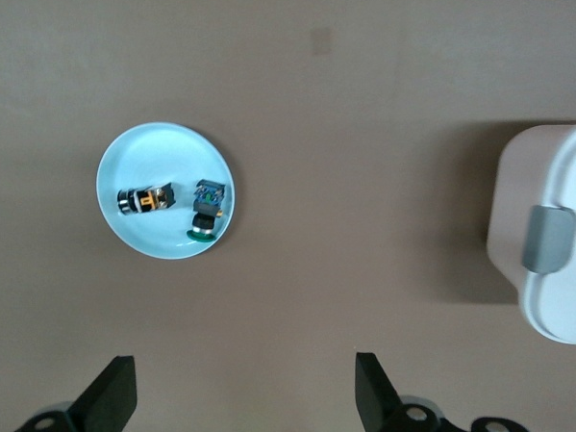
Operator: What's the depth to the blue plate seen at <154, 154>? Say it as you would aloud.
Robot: Forty-nine centimetres.
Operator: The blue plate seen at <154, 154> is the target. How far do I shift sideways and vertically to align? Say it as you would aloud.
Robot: Left fifteen centimetres, up twelve centimetres.
